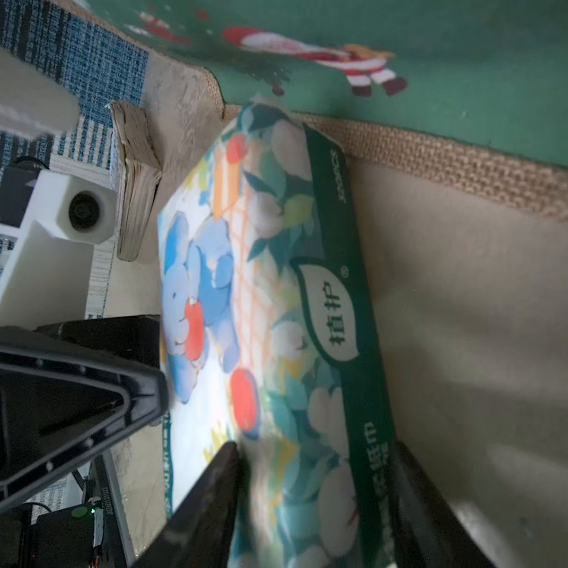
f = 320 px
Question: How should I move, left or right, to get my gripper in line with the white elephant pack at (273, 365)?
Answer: The white elephant pack at (273, 365)? left.

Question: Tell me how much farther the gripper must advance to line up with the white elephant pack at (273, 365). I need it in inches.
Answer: Roughly 0.4 inches.

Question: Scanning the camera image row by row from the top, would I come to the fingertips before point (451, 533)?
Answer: Yes.

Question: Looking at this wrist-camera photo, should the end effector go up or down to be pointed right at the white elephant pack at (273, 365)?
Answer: Up in the wrist-cam view.

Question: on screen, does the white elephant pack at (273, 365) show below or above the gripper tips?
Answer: The white elephant pack at (273, 365) appears above the gripper tips in the camera image.

